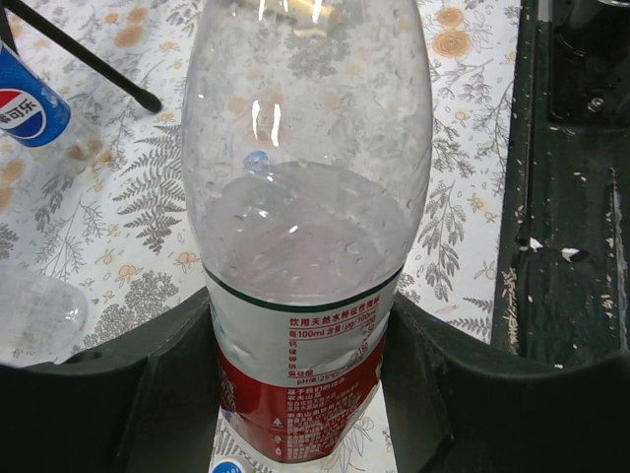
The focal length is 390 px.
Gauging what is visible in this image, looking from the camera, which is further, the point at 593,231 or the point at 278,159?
the point at 593,231

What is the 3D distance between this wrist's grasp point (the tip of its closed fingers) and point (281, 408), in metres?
0.056

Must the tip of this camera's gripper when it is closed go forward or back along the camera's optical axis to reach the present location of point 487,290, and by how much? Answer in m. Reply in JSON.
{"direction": "forward", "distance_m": 0.155}

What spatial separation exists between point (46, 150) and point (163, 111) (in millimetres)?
128

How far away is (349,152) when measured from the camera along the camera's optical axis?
0.071 meters

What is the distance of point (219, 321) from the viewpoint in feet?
0.323

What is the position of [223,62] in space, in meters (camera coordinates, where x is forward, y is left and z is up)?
(0.073, 0.016, 0.034)

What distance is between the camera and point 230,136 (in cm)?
7.3

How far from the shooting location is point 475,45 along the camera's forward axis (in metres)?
0.403

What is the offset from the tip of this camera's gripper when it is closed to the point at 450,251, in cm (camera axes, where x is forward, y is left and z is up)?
(17.2, -12.1, 0.8)

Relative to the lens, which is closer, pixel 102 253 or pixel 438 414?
pixel 438 414

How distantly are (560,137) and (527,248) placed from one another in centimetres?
11.7

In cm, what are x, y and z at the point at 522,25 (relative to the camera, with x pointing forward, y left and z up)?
(40.5, -22.8, 22.8)

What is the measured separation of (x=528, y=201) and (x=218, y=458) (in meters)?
0.328

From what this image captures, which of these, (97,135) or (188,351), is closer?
(188,351)

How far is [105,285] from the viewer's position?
0.362 metres

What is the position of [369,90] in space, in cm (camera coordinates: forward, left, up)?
(7.1, -1.1, 2.8)

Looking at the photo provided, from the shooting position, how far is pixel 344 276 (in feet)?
0.250

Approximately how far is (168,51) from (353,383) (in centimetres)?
50.1

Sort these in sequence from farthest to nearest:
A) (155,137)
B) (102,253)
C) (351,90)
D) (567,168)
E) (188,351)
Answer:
(155,137) > (102,253) > (567,168) > (188,351) > (351,90)

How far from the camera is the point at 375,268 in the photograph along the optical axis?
0.078 metres

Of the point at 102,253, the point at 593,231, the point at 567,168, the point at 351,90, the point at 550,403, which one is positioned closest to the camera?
the point at 550,403

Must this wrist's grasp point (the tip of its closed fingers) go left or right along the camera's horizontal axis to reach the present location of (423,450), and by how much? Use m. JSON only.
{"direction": "right", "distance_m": 0.027}

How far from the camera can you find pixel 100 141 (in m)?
0.437

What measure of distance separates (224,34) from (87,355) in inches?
2.69

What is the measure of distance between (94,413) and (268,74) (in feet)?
0.201

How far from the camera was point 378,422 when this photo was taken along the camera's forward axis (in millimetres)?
280
